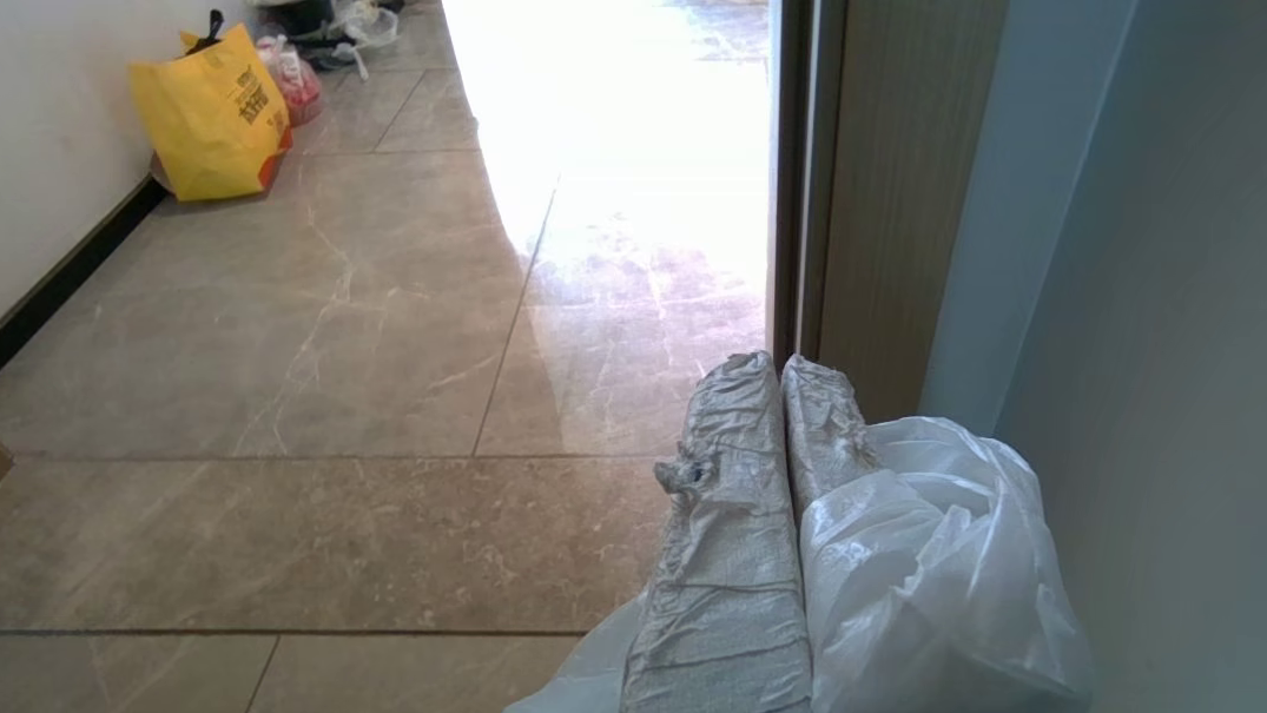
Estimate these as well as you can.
width of the bag near [213, 111] (feet)? 0.8
How far does the bag near [213, 111] lie from the point of view of this shot (feet)? 4.5
